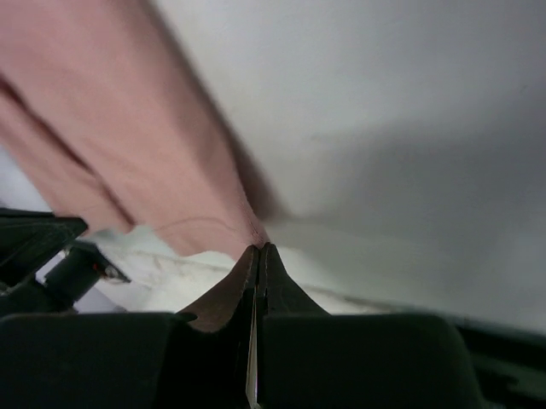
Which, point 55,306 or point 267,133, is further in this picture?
point 55,306

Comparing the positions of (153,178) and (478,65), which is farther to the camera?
(153,178)

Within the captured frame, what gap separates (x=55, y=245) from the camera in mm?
306

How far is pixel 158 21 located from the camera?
0.114 m

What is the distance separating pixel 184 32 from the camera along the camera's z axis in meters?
0.111

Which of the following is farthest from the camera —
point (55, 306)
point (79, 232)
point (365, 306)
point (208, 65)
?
point (55, 306)

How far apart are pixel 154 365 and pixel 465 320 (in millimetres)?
155

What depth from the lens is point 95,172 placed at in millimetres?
231

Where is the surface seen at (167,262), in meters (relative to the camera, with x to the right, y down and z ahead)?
(-0.102, 0.054, 0.317)

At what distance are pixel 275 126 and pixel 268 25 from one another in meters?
0.034

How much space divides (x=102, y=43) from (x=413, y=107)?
11.7 centimetres

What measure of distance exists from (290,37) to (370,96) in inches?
1.09

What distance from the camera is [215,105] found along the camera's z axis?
12.8cm

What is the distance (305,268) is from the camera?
179 mm

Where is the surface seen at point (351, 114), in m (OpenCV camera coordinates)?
(0.023, -0.027, 0.099)

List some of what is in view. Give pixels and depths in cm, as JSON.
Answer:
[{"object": "t-shirt", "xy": [128, 128], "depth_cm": 16.4}]

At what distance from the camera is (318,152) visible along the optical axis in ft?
0.383

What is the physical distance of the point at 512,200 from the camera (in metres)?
0.091
